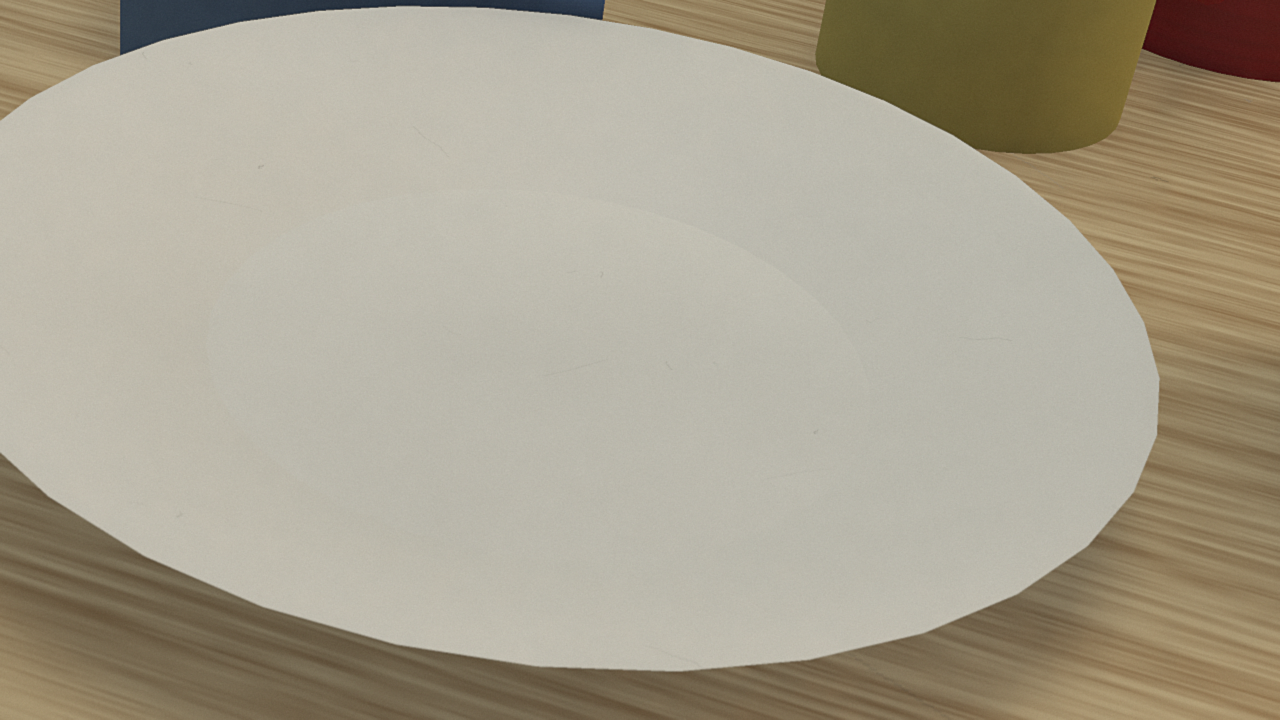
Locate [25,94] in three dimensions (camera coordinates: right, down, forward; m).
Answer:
(-0.101, -0.044, 0.320)

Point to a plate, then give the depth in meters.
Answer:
[554,340], 0.272 meters

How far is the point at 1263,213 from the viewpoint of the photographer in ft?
1.137

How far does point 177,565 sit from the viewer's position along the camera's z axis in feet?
0.651

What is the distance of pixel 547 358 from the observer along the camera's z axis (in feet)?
0.878

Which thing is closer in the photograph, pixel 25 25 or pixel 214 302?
pixel 214 302

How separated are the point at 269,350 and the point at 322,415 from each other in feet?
0.053

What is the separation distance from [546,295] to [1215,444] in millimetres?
99

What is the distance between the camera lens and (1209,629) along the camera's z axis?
0.801 ft

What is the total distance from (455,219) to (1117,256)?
112 millimetres

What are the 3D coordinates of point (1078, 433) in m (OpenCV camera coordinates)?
(0.056, 0.009, 0.247)

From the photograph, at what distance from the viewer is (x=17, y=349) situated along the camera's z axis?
23.2cm

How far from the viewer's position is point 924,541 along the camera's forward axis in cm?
22.9

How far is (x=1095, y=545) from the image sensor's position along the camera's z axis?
0.839 feet

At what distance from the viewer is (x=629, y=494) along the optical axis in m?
0.244

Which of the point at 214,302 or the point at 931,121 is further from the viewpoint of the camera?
the point at 931,121

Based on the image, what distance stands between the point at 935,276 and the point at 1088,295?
0.024 meters
